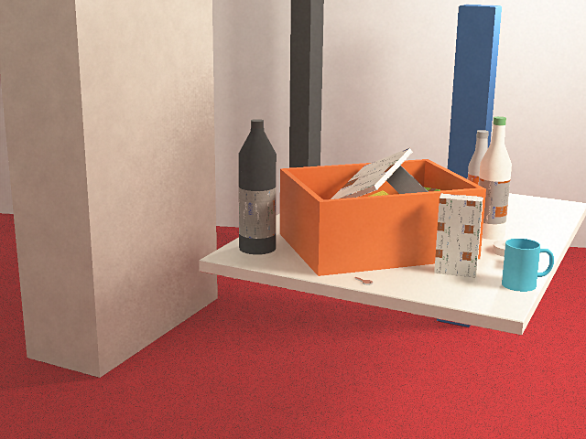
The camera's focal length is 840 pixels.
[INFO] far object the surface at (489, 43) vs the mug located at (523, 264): the surface at (489, 43)
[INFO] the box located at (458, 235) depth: 1.83 meters
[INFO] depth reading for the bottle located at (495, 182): 2.05 meters
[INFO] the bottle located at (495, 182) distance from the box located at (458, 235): 0.29 meters
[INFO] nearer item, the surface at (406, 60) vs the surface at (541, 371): the surface at (541, 371)
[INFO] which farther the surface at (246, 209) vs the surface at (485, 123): the surface at (485, 123)
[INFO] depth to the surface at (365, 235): 1.85 meters
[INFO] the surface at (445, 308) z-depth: 1.70 meters
